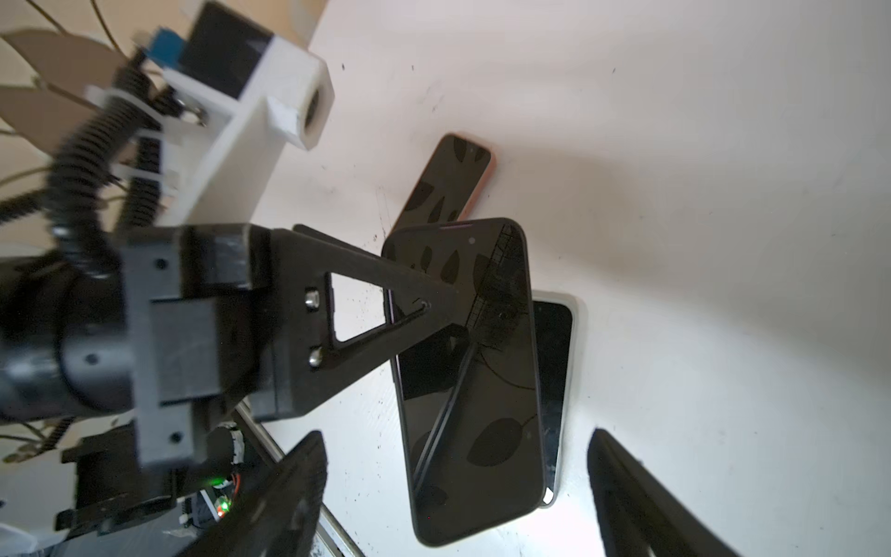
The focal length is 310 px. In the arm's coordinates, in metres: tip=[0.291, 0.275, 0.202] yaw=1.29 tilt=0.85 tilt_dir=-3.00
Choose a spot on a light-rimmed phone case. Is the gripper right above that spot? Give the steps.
Light-rimmed phone case: at (555, 385)
Spot straight below the gripper: (519, 416)
Error right in the picture ≈ 0.005 m
Error up in the picture ≈ 0.011 m
Picture right, in the arm's axes = (cos(yaw), sin(yaw)) = (cos(1.29), sin(1.29)) = (0.277, 0.961)
Picture up, in the arm's axes = (-sin(yaw), cos(yaw)) = (-0.961, 0.277)
Move = error right · picture right + error up · picture up = 0.005 · (0.277, 0.961) + 0.011 · (-0.961, 0.277) = (-0.009, 0.008) m
New position = tip + move = (0.291, 0.275) + (-0.009, 0.008) = (0.282, 0.283) m
Distance to move = √((-0.009)² + 0.008²) = 0.012 m
Lined up (within 0.02 m)? 0.012 < 0.02, so yes
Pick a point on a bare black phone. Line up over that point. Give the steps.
Bare black phone: at (468, 376)
Spot straight below the gripper: (519, 416)
Error right in the picture ≈ -0.019 m
Error up in the picture ≈ 0.019 m
Picture right, in the arm's axes = (cos(yaw), sin(yaw)) = (cos(1.29), sin(1.29)) = (0.277, 0.961)
Picture up, in the arm's axes = (-sin(yaw), cos(yaw)) = (-0.961, 0.277)
Move = error right · picture right + error up · picture up = -0.019 · (0.277, 0.961) + 0.019 · (-0.961, 0.277) = (-0.024, -0.013) m
New position = tip + move = (0.291, 0.275) + (-0.024, -0.013) = (0.267, 0.262) m
Distance to move = √((-0.024)² + (-0.013)²) = 0.027 m
Lined up already (within 0.02 m)? 0.027 ≥ 0.02, so no
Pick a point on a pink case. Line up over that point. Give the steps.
Pink case: at (453, 178)
Spot straight below the gripper: (519, 416)
Error right in the picture ≈ -0.079 m
Error up in the picture ≈ 0.207 m
Picture right, in the arm's axes = (cos(yaw), sin(yaw)) = (cos(1.29), sin(1.29)) = (0.277, 0.961)
Picture up, in the arm's axes = (-sin(yaw), cos(yaw)) = (-0.961, 0.277)
Move = error right · picture right + error up · picture up = -0.079 · (0.277, 0.961) + 0.207 · (-0.961, 0.277) = (-0.221, -0.019) m
New position = tip + move = (0.291, 0.275) + (-0.221, -0.019) = (0.070, 0.256) m
Distance to move = √((-0.221)² + (-0.019)²) = 0.222 m
Lined up already (within 0.02 m)? 0.222 ≥ 0.02, so no
